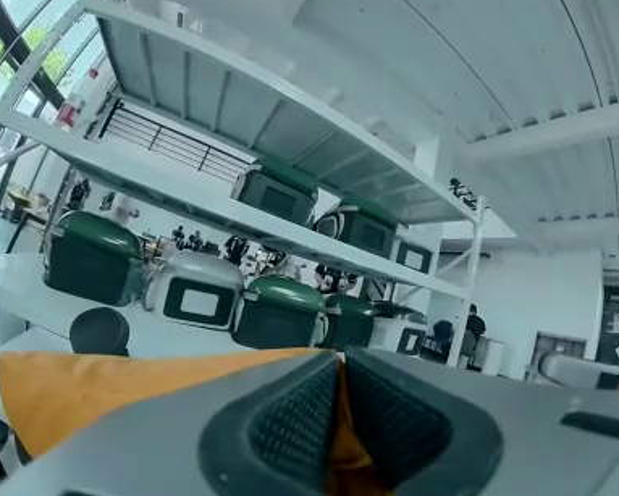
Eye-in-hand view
What depth would a depth sensor at the camera report for pixel <314, 20>, in inches? No need to be exact.
46 inches

i need the depth for pixel <240, 70>
Use inches. No need to be exact.
24 inches

What's the depth of pixel <369, 212> in this frame, in inches? No need to be exact.
36 inches

What's the distance to pixel <516, 176> from the camera position, in inches? No need to be exact.
72 inches

depth from camera for pixel <170, 118>
Use inches. No need to be exact.
40 inches

farther from camera: pixel <151, 301> or pixel <535, 244>?
pixel <535, 244>

What distance is there between pixel <516, 176> and pixel <314, 20>, in inches? No need to be exact.
89 inches

